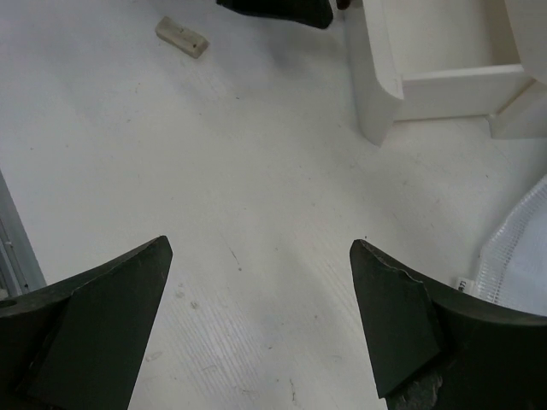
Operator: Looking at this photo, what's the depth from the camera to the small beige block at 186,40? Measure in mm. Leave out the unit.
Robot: 331
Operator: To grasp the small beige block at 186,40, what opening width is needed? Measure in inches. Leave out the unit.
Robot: 0.8
